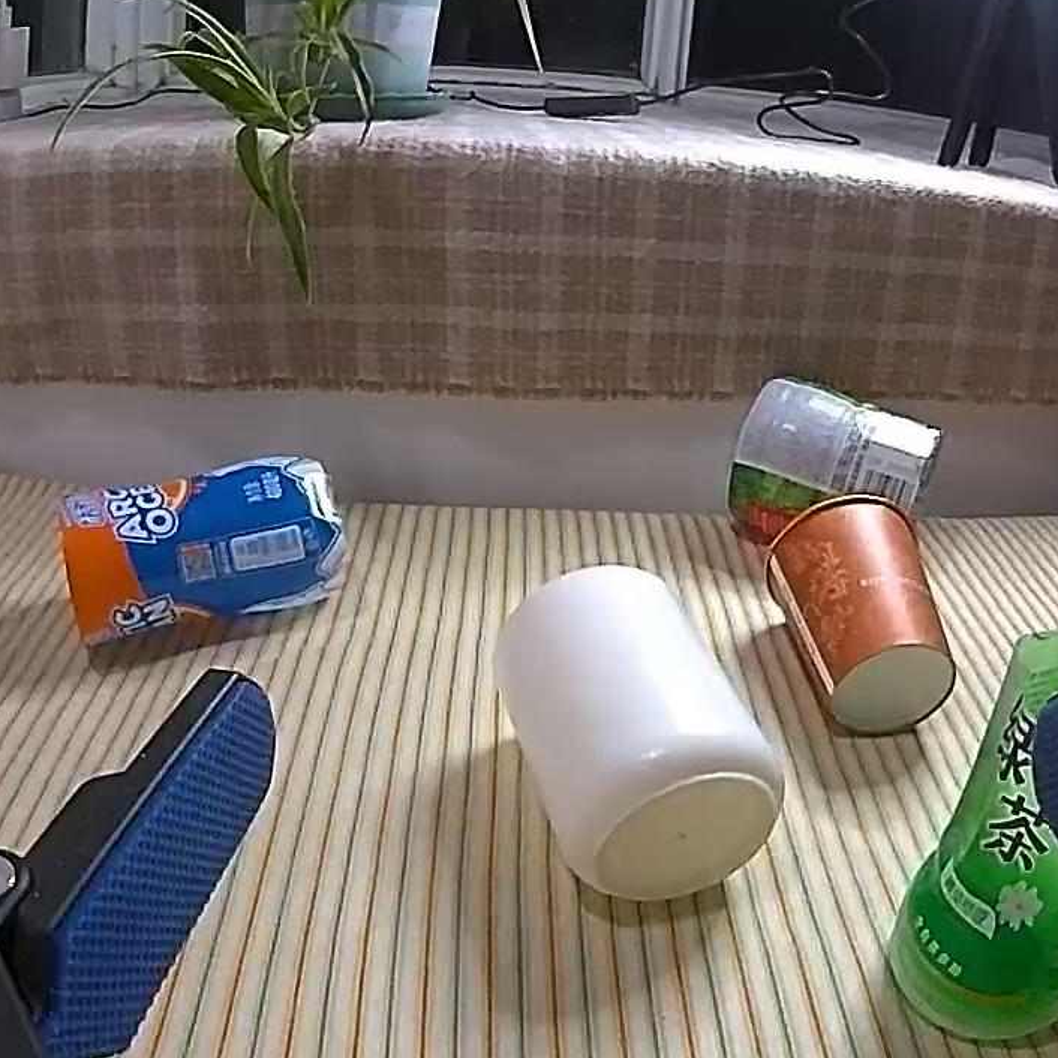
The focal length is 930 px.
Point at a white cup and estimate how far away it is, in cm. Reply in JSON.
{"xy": [654, 772], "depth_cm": 24.2}
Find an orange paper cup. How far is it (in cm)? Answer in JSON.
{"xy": [845, 568], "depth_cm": 36.7}
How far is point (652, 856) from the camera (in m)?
0.25
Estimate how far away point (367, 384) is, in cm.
48.5
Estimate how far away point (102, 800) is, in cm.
7.6
